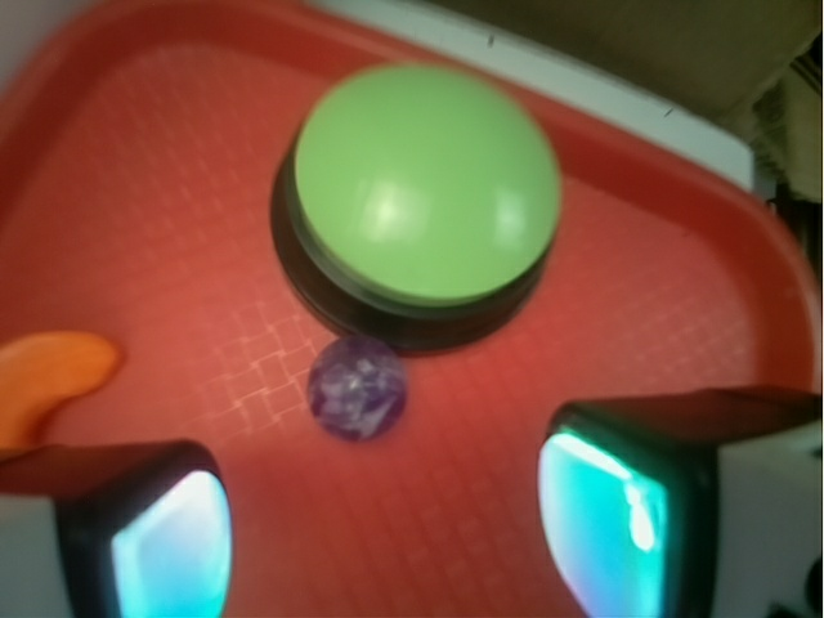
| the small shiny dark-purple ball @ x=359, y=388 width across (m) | 0.025 |
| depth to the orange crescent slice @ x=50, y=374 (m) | 0.108 |
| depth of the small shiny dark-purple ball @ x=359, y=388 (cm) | 10.0 |
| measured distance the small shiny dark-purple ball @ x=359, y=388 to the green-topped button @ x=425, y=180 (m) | 0.053 |
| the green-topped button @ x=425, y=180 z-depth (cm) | 10.4 |
